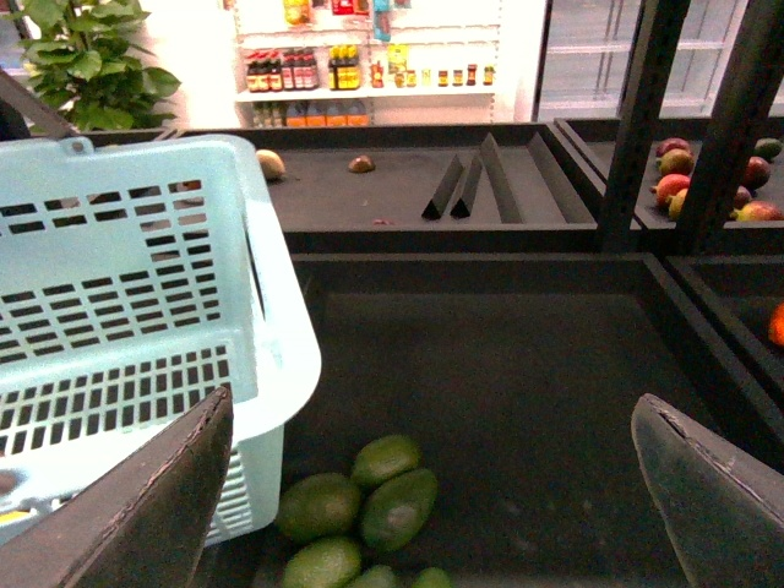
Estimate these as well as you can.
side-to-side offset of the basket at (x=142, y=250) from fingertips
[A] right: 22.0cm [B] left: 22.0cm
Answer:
B
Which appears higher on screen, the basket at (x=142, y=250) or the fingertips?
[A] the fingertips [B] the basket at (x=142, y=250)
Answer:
B
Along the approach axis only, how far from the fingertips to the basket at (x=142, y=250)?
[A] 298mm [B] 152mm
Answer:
A
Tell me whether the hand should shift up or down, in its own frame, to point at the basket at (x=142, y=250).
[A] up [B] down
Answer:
B
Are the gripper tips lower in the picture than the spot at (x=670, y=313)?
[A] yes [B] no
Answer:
A
